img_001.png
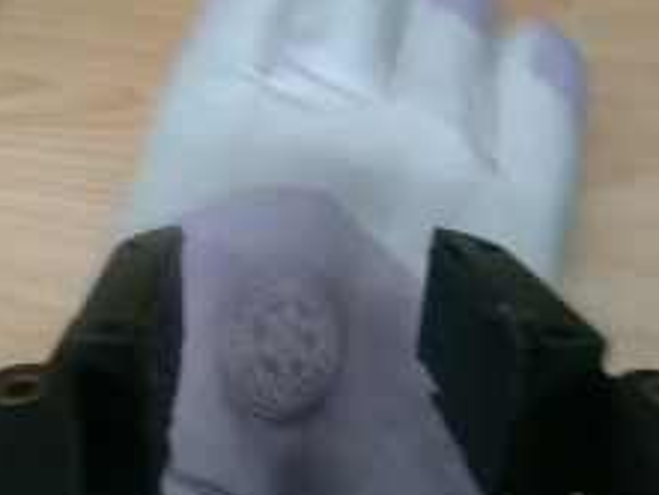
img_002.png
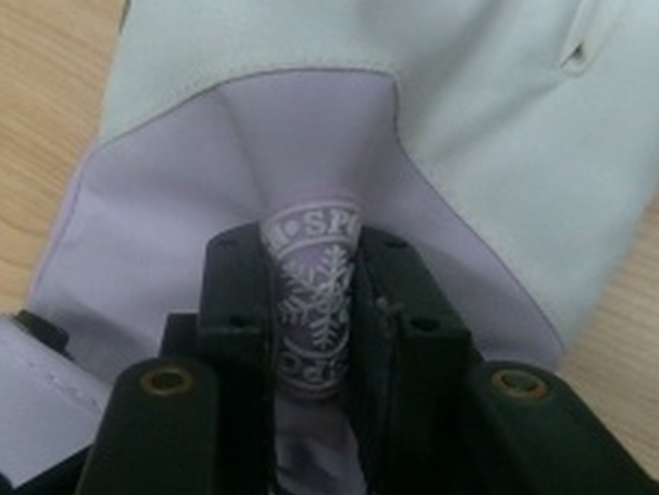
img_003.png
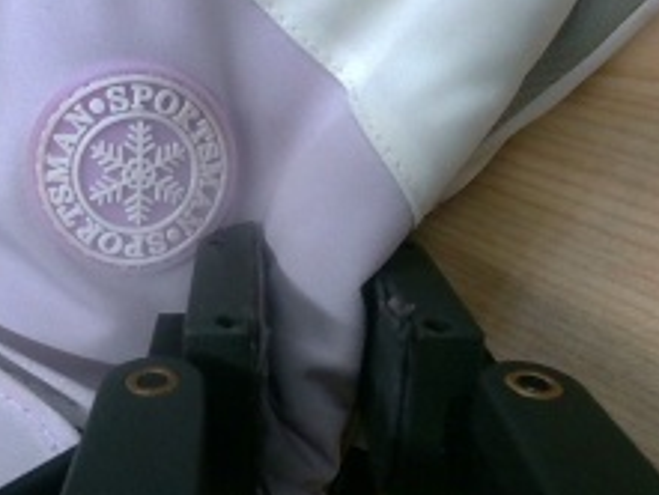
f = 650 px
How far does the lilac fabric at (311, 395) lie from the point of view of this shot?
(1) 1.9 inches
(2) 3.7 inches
2
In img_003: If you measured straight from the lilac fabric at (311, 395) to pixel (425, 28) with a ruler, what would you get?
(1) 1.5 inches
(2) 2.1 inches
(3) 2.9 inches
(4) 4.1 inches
2
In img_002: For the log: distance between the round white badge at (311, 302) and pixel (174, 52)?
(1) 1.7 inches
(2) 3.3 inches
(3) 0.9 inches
1
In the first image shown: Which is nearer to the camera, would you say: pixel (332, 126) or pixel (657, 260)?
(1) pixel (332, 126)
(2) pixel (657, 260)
1
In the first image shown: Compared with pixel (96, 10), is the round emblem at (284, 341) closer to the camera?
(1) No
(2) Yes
2
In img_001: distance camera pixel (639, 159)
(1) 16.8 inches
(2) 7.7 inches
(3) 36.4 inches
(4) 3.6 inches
2
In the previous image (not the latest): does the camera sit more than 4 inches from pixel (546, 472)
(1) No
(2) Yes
1
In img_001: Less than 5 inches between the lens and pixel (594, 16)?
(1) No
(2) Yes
1
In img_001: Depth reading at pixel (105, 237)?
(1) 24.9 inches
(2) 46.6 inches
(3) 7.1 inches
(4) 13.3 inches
3
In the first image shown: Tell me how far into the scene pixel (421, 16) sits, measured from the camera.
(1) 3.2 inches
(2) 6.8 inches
2
